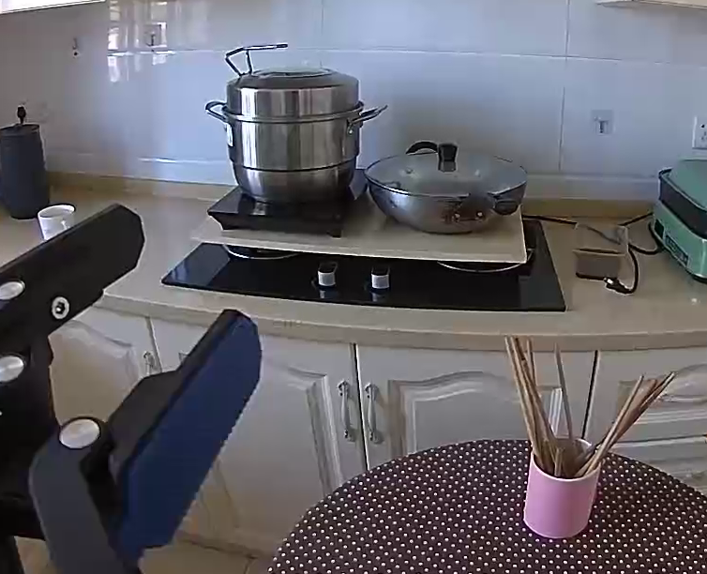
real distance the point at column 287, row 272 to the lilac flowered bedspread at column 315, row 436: not visible
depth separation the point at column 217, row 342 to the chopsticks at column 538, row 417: 54.0cm
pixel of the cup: column 557, row 494
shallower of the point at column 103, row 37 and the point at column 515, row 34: the point at column 515, row 34
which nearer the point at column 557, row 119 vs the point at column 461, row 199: the point at column 461, row 199
